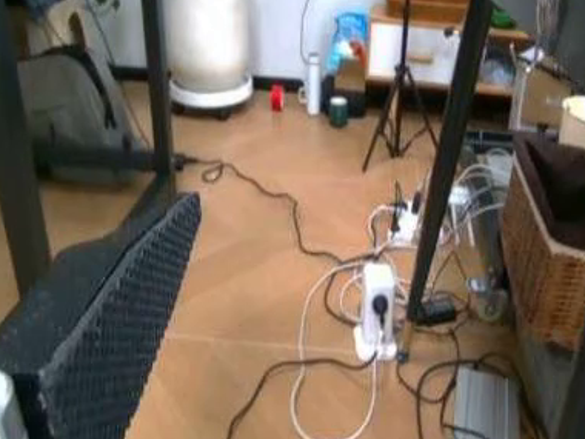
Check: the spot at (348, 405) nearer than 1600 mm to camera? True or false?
true
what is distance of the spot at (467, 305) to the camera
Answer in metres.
1.307 m
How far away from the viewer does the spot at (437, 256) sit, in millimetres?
1479 mm
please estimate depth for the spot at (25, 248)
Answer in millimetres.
1019 mm
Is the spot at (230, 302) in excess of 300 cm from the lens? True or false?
false
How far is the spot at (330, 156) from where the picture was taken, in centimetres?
203.1 cm
